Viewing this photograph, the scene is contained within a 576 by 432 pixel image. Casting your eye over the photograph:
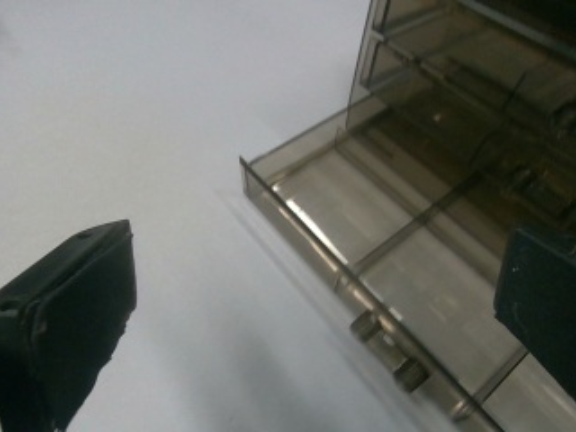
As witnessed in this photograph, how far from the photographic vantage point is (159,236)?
0.677 feet

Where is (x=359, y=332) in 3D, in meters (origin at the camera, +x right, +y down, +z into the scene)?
(0.030, 0.049, 0.166)

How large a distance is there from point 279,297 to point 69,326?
133mm

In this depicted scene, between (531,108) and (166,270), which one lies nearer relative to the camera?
(531,108)

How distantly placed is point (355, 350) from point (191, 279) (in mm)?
85

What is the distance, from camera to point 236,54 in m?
0.30

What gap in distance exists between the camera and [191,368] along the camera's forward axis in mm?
168

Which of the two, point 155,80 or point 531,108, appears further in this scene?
point 155,80

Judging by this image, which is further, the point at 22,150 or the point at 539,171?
the point at 22,150

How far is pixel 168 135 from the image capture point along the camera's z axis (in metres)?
0.25

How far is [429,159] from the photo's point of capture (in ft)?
0.80

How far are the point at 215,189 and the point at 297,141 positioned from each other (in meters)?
0.06

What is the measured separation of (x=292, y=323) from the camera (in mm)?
182

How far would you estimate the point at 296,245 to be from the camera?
0.20 meters

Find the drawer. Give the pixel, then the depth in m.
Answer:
(407, 261), 0.203 m

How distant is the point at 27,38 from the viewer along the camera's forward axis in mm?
310

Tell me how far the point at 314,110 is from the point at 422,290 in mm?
141

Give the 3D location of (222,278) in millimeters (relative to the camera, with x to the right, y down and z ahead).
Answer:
(-33, 31, 194)
